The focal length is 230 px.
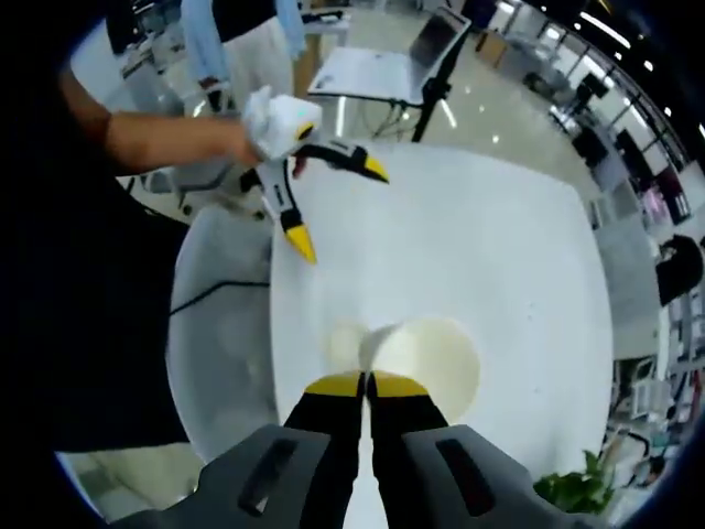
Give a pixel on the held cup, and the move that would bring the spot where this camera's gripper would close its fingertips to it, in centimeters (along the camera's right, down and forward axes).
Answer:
[426, 353], offset (2.2, -1.0, -1.2)

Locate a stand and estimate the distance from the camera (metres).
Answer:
[380, 67], 0.473 metres

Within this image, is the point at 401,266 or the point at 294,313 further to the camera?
the point at 401,266

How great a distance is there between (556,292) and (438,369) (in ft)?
2.163

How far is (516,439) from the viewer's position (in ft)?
1.236

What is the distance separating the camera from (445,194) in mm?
540

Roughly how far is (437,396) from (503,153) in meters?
2.645

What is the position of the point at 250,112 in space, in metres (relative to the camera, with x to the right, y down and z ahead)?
(-0.106, -0.145, 0.164)

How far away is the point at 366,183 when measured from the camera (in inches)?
20.29

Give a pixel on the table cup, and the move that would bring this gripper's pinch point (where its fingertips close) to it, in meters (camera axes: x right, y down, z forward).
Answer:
(342, 345), offset (-0.051, 0.084, 0.278)

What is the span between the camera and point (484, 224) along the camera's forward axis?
0.531m

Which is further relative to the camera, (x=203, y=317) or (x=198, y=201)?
(x=198, y=201)

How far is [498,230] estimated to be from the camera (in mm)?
534

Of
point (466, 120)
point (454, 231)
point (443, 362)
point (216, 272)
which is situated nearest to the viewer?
point (443, 362)

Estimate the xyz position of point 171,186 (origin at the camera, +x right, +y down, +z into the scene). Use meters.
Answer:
(-0.797, -0.338, 0.678)

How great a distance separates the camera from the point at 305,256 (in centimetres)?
25.9

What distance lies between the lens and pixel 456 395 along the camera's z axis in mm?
113

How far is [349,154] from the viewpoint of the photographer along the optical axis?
0.937 ft

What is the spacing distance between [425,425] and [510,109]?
3936 mm

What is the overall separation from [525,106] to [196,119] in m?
4.585
